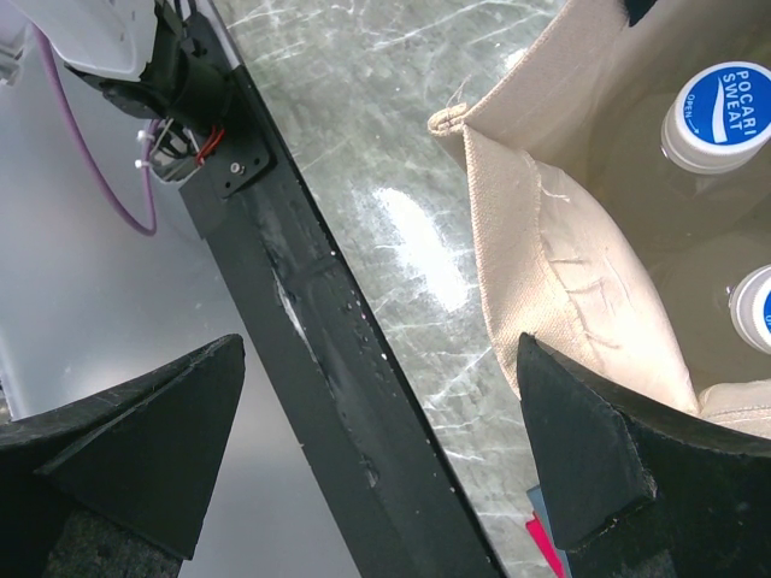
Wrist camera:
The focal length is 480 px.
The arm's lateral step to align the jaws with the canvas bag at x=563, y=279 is 5.3cm to the right.
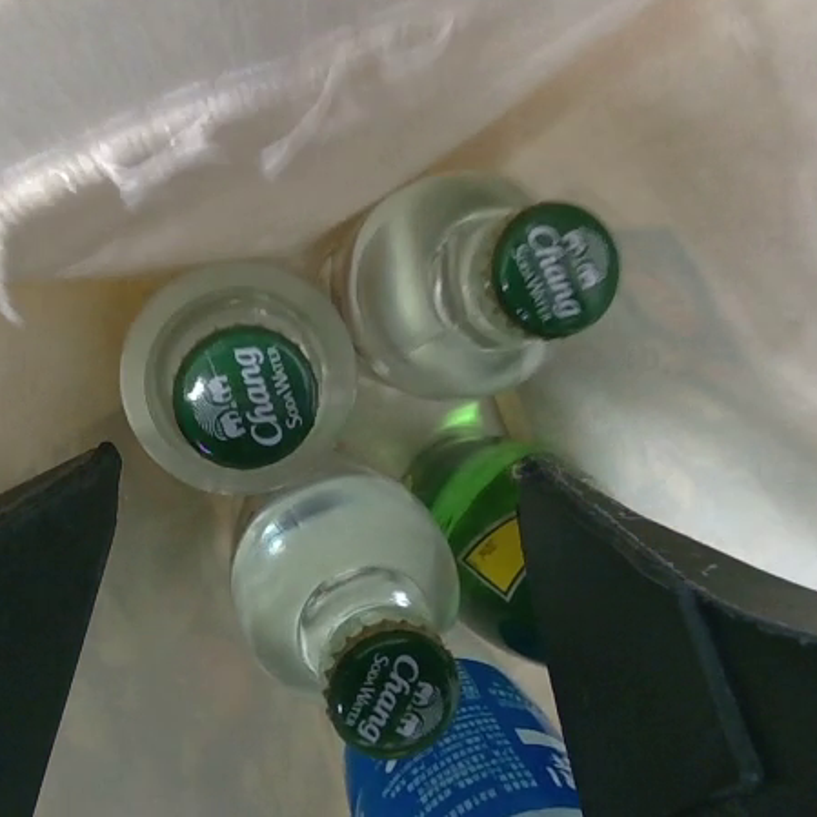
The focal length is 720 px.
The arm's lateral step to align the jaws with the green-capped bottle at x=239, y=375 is 1.3cm to the left.
